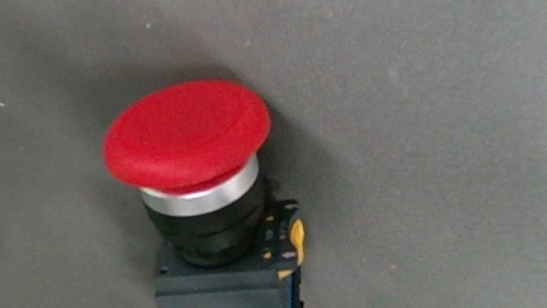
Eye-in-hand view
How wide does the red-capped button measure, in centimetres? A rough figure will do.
4 cm

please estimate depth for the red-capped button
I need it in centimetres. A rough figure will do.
13 cm

